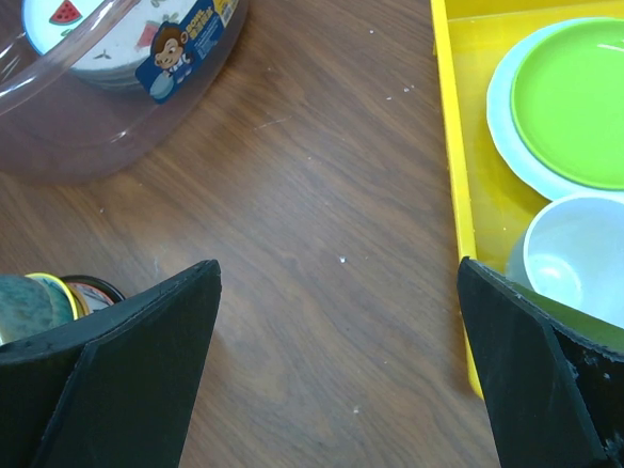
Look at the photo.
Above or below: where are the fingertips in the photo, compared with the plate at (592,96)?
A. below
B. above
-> A.
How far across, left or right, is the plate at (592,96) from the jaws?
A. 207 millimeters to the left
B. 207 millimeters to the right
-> B.
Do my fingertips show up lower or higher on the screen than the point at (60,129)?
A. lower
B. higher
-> A.
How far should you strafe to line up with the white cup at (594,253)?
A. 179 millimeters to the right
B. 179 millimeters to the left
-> A.
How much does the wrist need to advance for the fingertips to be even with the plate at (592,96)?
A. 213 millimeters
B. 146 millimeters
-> A.
